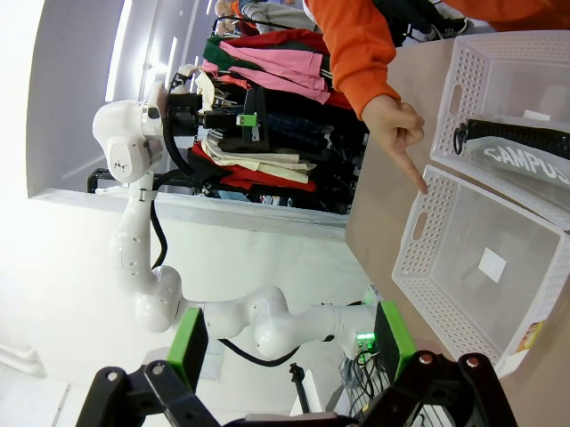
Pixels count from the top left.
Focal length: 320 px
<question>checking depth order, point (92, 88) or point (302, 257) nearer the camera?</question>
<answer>point (302, 257)</answer>
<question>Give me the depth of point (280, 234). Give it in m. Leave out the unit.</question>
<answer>1.92</answer>
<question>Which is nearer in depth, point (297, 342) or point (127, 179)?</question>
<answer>point (127, 179)</answer>
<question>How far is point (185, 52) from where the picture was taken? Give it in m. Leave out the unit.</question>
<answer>4.55</answer>
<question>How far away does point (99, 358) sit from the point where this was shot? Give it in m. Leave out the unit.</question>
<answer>2.03</answer>
